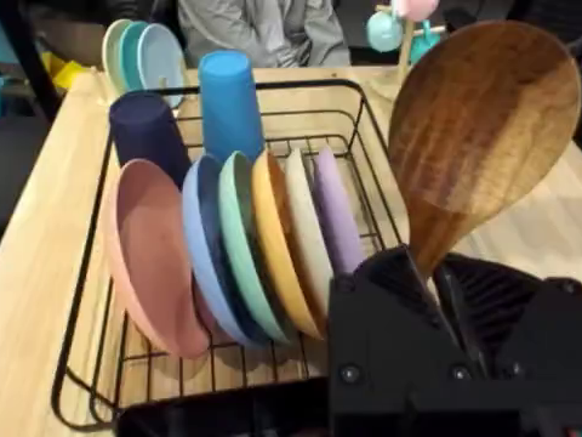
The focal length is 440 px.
**What is the true 3D distance from point [292, 211] to point [261, 345] (millimetres)? A rough figure will do. Digits only.**
117

**I'd like to know the distance between point [20, 129] and point [41, 187]. (Unit: millimetres) A rough figure will do. Digits only.**
940

**Guess how far point [261, 345] is from the lens. (Unit: millimetres) A rough figure will do. Digits only.**
364

**Which one's further back, point [7, 73] or point [20, 129]?**
point [7, 73]

**I'd like the distance from the camera to point [329, 193]. (Unit: millimetres) A rough figure will do. Digits only.**
334

**What's the depth to point [41, 187] (millimetres)? A rough figure will do. Digits only.**
578

